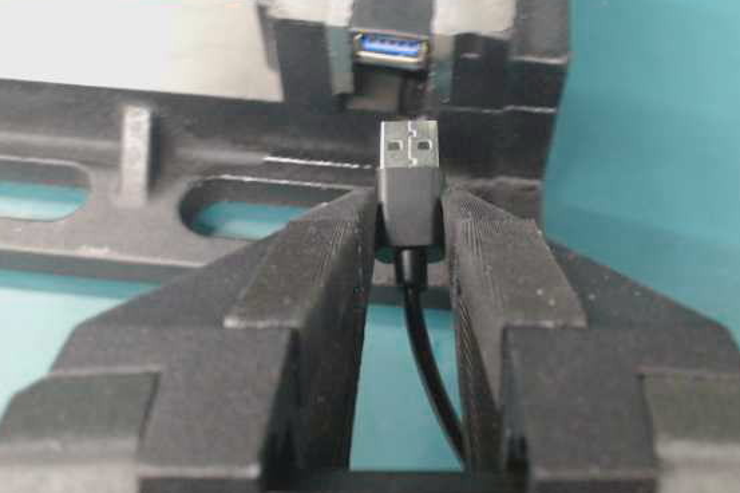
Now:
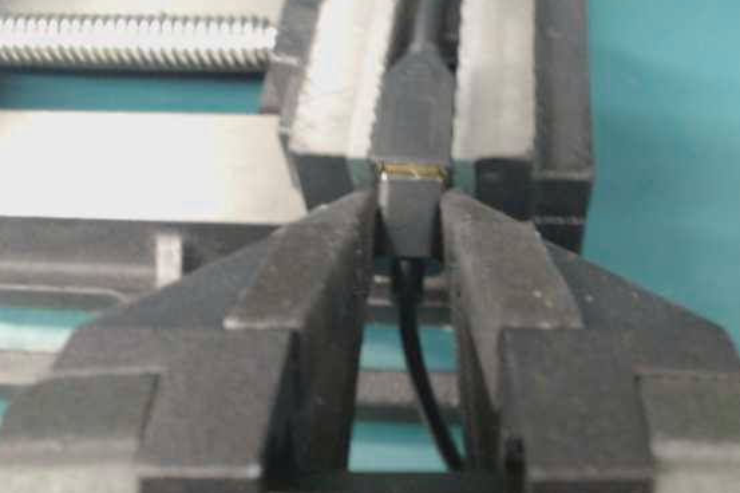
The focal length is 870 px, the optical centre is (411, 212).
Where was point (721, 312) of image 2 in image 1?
[680, 219]
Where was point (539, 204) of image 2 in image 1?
[515, 88]
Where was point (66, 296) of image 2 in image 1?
[27, 166]
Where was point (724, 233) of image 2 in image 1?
[687, 147]
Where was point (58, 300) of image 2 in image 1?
[19, 170]
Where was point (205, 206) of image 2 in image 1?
[176, 79]
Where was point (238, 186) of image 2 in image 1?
[211, 62]
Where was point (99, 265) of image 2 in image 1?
[63, 136]
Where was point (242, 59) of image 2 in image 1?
out of view
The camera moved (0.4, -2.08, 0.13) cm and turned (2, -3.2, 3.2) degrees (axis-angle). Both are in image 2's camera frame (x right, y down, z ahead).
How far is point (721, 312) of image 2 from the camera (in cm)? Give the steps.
In image 1: (680, 219)
Lens distortion: small
Corrected for the turn = (680, 219) rotated by (-2, 3.2, -3.2) degrees = (735, 233)
Parallax in y = 233 - 312 = -79 px
Pixels from centre = 233 - 212 = 21 px
Depth = (focal length · move down - pixels from centre · move ahead) / parallax = (870 · (-2.08) - 21 · 0.13) / (-79) = (-1809.6 - 2.73) / (-79) = -1812.33 / (-79) = 22.9 cm
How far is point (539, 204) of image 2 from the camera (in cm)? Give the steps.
In image 1: (515, 88)
Lens distortion: small
Corrected for the turn = (515, 88) rotated by (-2, 3.2, -3.2) degrees = (558, 111)
Parallax in y = 111 - 204 = -93 px
Pixels from centre = 111 - 212 = -101 px
Depth = (focal length · move down - pixels from centre · move ahead) / parallax = (870 · (-2.08) - (-101) · 0.13) / (-93) = (-1809.6 - (-13.13)) / (-93) = -1796.47 / (-93) = 19.3 cm
